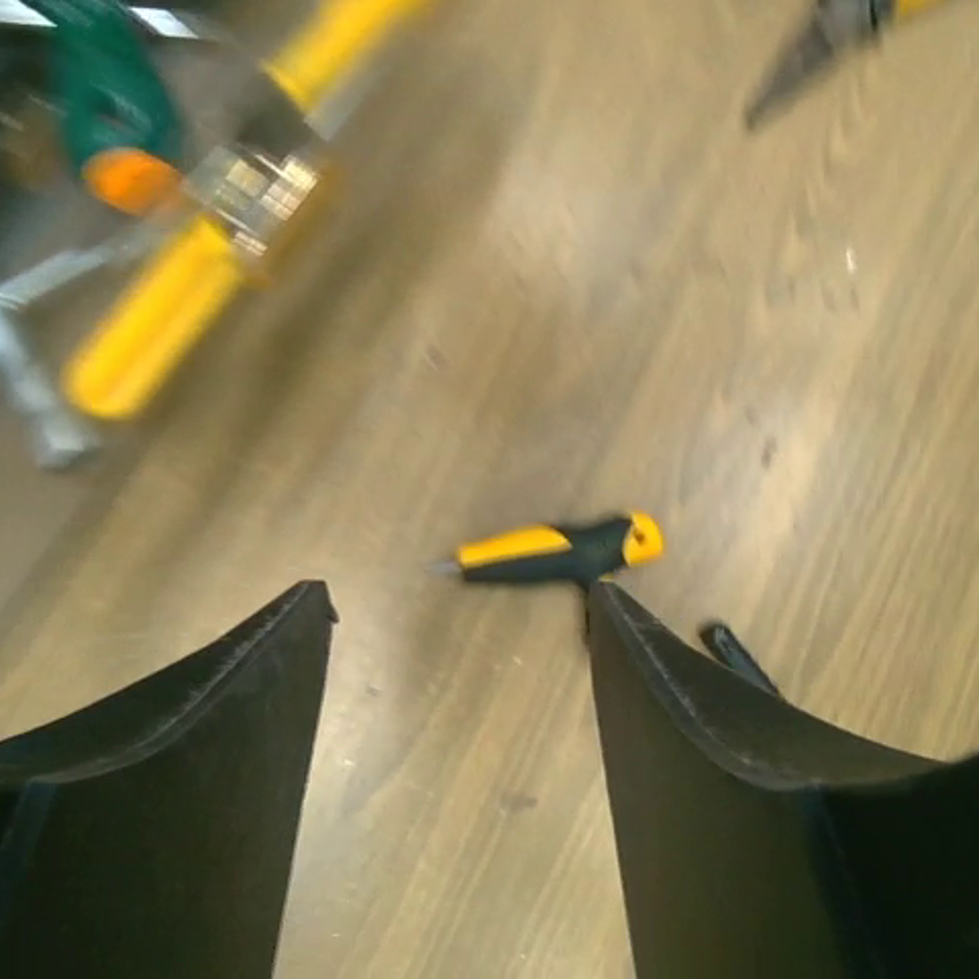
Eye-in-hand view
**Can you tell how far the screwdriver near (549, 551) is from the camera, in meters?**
Roughly 0.301 meters

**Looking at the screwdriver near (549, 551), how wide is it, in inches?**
Roughly 0.9 inches

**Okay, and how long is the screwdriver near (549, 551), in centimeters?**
Roughly 8.8 centimeters

